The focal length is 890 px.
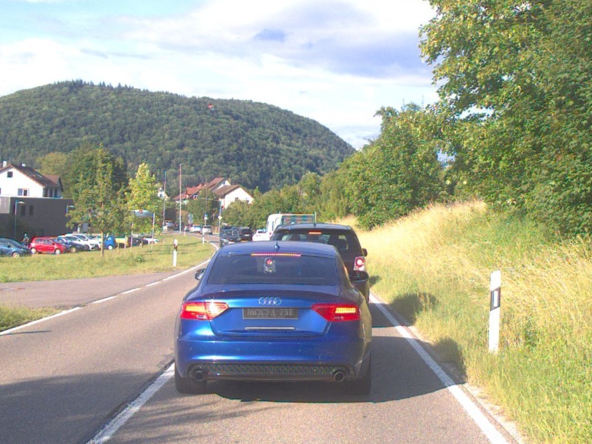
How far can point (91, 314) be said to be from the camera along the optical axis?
1583 centimetres

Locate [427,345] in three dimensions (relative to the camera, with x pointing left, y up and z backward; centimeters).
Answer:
(-181, -161, -1209)

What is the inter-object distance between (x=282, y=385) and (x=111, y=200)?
53.2 m

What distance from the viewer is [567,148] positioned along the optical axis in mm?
18073

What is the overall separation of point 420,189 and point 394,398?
5639 cm

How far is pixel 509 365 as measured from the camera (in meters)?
8.98

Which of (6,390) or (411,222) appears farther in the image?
(411,222)

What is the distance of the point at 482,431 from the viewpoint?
6.83m

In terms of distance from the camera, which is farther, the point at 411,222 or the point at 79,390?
the point at 411,222

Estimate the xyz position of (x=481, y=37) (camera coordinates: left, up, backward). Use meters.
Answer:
(-5.20, 4.94, -24.56)

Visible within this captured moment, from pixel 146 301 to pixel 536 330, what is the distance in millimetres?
9810

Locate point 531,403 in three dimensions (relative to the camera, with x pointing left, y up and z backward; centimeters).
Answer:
(-197, -145, -728)

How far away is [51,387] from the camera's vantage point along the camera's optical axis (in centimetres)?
855

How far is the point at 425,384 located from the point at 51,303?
11967 millimetres

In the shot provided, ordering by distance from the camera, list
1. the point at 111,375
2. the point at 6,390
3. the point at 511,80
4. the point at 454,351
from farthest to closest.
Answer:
the point at 511,80 → the point at 454,351 → the point at 111,375 → the point at 6,390

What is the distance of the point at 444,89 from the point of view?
2719cm

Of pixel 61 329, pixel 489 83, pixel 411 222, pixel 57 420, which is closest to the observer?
pixel 57 420

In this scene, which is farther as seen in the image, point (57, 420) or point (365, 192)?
point (365, 192)

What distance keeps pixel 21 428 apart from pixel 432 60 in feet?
74.7

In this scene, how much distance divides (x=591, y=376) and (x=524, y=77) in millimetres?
16044

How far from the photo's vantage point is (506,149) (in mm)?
25236

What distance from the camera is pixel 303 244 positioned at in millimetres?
8886

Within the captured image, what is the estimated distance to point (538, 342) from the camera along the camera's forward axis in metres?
11.0
